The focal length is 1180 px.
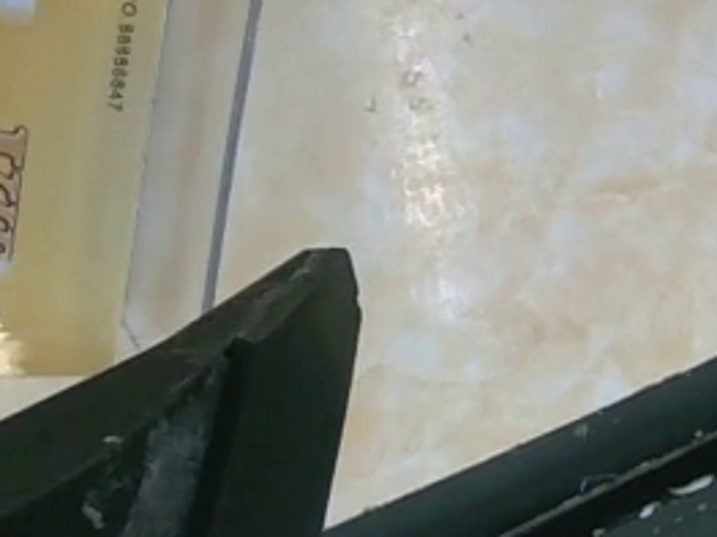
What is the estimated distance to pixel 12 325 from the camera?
0.830 ft

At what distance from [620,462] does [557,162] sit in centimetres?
10.2

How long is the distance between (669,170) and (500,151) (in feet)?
0.188

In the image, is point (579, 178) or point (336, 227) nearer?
point (336, 227)

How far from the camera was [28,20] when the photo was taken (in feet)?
0.778

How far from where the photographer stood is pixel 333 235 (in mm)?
306

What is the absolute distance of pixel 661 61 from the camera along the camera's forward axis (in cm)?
32.5

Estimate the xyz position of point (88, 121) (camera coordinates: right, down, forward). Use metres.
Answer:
(-0.052, -0.030, 0.247)

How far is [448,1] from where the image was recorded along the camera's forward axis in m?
0.298

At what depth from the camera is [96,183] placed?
0.251 meters

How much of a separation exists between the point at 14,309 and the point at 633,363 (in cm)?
18.1

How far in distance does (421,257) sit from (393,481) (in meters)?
0.063

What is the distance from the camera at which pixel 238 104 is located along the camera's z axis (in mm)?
287

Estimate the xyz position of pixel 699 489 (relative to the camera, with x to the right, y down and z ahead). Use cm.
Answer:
(11.0, 7.2, 37.6)

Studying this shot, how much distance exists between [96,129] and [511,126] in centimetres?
11.4

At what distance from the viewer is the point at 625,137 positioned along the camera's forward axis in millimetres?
329

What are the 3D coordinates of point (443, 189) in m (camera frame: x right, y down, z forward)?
(0.023, -0.021, 0.313)

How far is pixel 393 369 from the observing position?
1.061 ft

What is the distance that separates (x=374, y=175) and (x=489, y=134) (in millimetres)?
33
